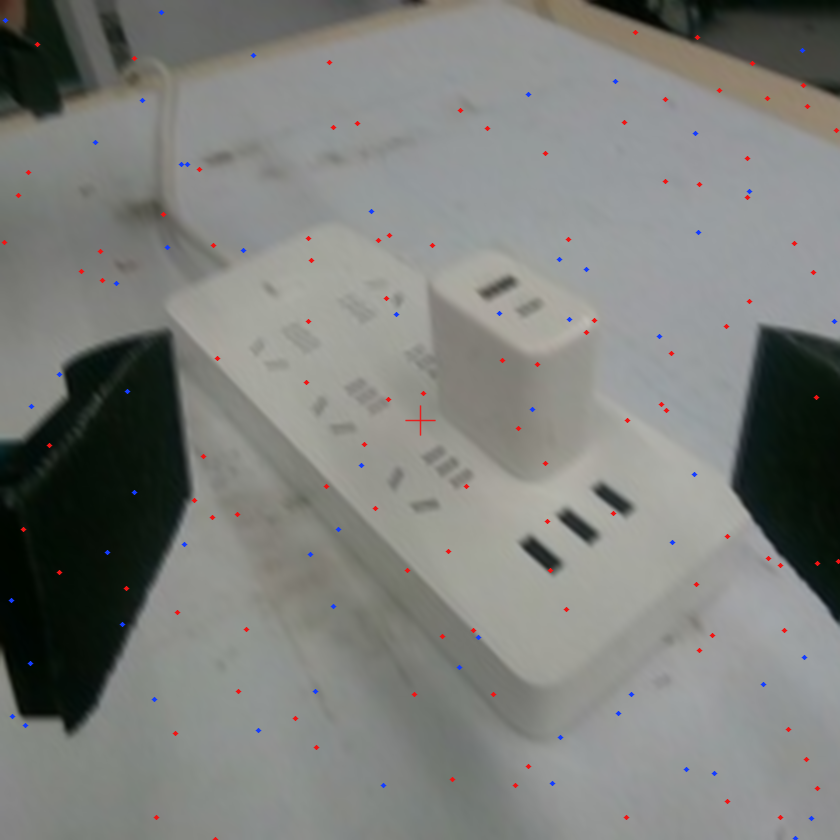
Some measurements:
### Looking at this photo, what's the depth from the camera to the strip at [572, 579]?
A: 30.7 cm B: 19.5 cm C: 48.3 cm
B

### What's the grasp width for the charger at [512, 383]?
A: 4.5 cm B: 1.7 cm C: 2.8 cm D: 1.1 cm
A

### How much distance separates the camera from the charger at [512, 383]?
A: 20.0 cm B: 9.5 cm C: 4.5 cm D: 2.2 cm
A

